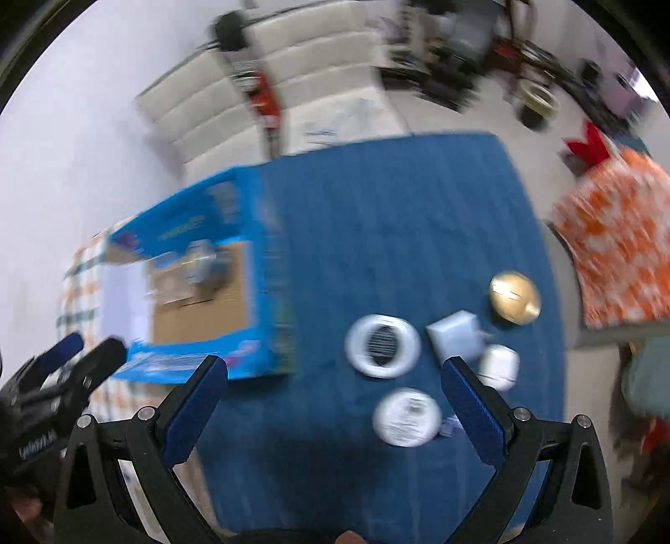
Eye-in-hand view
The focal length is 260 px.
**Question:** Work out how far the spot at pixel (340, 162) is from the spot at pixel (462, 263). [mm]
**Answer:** They're about 237 mm apart.

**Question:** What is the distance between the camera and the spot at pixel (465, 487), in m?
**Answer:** 0.24 m or so.

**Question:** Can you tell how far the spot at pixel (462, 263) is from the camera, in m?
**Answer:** 0.31 m or so.

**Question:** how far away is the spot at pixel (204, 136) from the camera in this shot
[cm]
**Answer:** 84 cm, roughly.

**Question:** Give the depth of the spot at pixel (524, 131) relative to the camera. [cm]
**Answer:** The depth is 105 cm.

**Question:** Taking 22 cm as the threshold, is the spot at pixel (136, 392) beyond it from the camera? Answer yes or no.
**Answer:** yes

